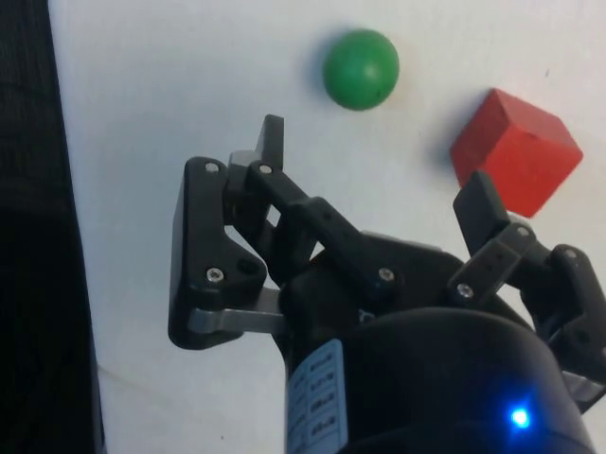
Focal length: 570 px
Prompt: quick check: the spot at pixel column 51, row 233 or the spot at pixel column 108, row 436 closer to cam?
Response: The spot at pixel column 108, row 436.

Prompt: Quick one: depth of the spot at pixel column 454, row 77 (mm)?
Response: 351 mm.

Prompt: What's the distance to the spot at pixel column 139, row 378 from the camera position (mm)?
Response: 549 mm.

Prompt: From where this photo was taken, how far away is the spot at pixel column 42, row 43 (mm)?
Response: 1128 mm.

Prompt: Find the distance between the spot at pixel column 212, row 401 and the camera. Use mm.
Response: 565 mm.

Prompt: Camera-to-spot at pixel column 383, row 165 range (mm)?
Response: 391 mm.

